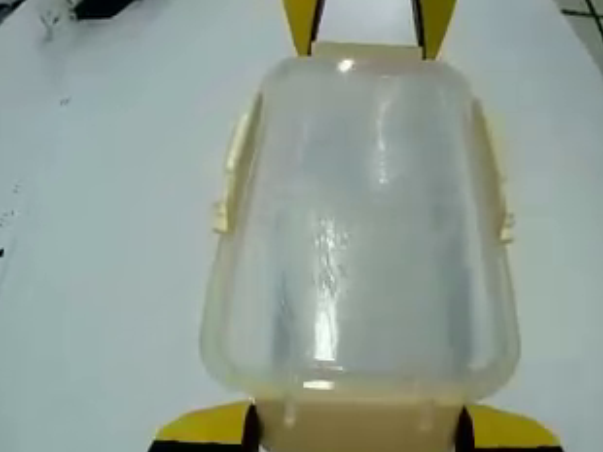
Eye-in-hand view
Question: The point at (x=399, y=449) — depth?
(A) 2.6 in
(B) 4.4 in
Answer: (B) 4.4 in

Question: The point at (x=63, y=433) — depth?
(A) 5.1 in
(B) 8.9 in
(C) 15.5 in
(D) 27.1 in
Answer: (B) 8.9 in

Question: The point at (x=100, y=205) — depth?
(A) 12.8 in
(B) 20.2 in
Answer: (A) 12.8 in

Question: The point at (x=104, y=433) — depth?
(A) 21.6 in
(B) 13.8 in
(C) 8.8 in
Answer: (C) 8.8 in

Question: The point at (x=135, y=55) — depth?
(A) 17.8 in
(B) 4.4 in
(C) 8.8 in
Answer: (A) 17.8 in

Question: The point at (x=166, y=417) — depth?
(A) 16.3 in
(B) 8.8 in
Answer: (B) 8.8 in

